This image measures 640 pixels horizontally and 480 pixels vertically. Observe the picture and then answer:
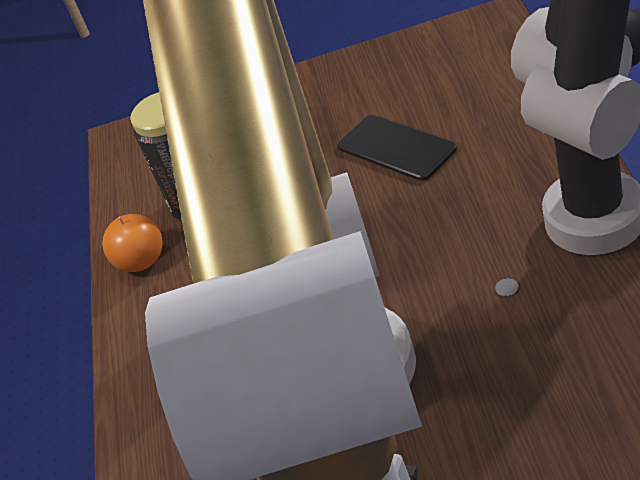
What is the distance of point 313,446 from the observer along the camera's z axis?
494 mm

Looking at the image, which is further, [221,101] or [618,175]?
[618,175]

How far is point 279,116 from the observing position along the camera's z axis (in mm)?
584

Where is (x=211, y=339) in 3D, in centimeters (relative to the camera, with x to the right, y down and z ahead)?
(-4.8, 4.4, 48.3)

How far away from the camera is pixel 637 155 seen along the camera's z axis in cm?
221.4

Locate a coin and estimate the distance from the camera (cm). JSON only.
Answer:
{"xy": [506, 287], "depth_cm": 113.5}

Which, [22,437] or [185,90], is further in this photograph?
[22,437]

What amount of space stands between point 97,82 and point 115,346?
183.3 cm

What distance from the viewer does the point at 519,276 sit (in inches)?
45.05

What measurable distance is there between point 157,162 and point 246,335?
2.688 feet

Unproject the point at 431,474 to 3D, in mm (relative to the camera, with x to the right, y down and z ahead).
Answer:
(101, 213, 999)

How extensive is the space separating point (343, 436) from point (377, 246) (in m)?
0.743

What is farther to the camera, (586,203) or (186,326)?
(586,203)

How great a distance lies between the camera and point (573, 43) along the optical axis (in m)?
1.010

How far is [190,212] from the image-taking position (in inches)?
21.96

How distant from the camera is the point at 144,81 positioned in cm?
288.0

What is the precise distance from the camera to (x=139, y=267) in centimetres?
127.5

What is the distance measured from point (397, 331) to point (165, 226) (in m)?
0.389
